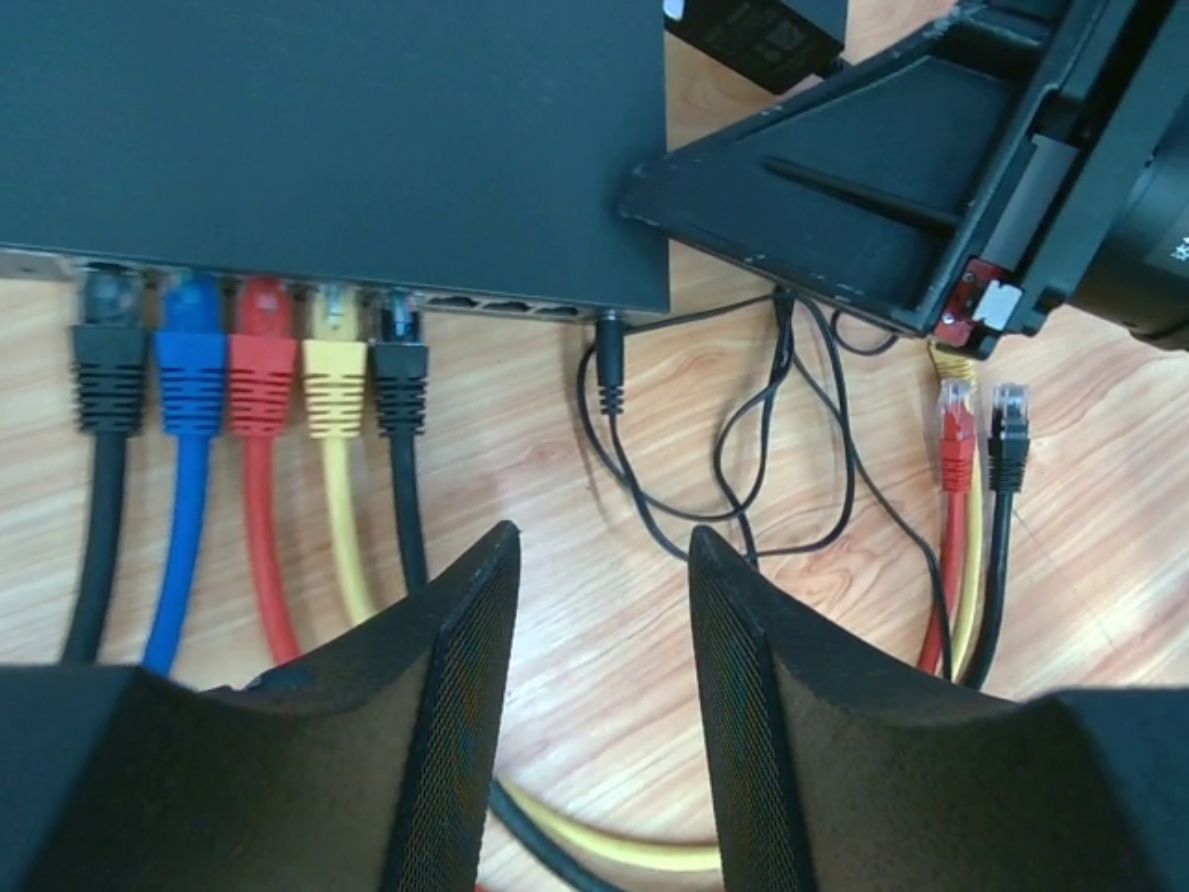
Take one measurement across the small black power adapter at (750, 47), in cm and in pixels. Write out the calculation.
Actual size ≈ 4.7 cm
Endpoints: (693, 47), (842, 47)
Size in the image = 842 − 693 = 149 px
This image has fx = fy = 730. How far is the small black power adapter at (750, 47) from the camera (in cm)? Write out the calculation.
Depth = focal length × actual size / size in the image = 730 × 4.7 / 149 = 23.0 cm
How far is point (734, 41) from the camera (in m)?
0.229
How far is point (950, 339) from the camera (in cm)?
16.6
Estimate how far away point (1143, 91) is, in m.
0.137
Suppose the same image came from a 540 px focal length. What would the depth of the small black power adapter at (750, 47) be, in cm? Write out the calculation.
Depth = focal length × actual size / size in the image = 540 × 4.7 / 149 = 17.0 cm
